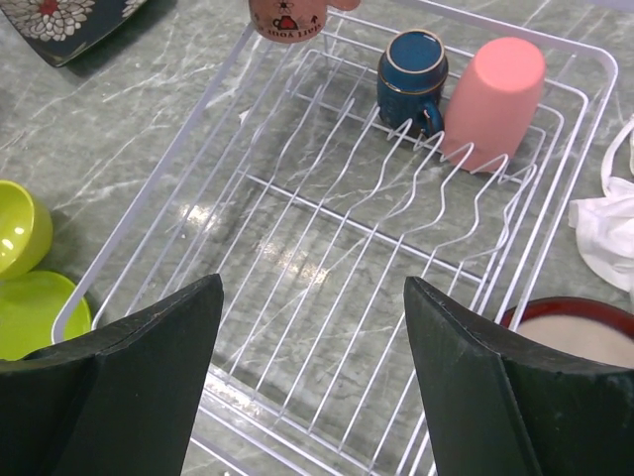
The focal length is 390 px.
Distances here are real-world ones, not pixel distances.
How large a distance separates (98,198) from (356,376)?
363 millimetres

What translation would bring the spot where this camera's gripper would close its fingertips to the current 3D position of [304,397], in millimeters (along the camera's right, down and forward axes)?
(-14, 136, 223)

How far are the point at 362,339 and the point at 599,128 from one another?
0.334 m

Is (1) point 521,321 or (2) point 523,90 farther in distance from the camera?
(1) point 521,321

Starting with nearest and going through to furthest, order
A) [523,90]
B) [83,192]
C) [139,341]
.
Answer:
[139,341]
[523,90]
[83,192]

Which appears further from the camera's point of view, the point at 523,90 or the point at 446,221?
the point at 446,221

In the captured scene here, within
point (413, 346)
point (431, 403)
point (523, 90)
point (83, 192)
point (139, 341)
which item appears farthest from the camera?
point (83, 192)

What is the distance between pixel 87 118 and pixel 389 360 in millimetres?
476

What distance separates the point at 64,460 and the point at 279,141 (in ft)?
1.362

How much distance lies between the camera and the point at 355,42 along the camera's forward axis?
1.560 feet

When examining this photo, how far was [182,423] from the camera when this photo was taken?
0.111 meters

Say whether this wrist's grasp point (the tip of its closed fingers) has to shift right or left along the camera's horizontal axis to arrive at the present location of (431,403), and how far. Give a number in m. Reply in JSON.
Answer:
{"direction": "right", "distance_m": 0.036}

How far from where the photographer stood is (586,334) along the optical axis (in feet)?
1.130

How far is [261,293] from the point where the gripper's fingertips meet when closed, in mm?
267

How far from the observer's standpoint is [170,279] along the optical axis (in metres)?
0.420

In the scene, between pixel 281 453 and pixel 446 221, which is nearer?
pixel 281 453

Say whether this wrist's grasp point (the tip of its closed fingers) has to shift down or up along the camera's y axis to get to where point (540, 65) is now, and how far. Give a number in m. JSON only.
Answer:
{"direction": "up", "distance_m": 0.146}

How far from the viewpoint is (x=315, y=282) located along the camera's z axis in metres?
0.402

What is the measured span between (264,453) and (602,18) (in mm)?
594

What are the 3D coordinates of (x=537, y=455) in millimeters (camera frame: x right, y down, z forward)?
(33, 34, 60)

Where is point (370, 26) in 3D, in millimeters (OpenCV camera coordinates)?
(58, -262, 484)

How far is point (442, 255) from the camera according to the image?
39.2cm

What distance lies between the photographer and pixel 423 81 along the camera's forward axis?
339 millimetres

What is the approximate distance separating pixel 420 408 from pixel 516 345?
31.1cm

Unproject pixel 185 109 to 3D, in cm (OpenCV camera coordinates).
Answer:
(-17.3, -15.7, 48.4)

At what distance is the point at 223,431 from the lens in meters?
0.373

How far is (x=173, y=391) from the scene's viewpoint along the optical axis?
104 mm
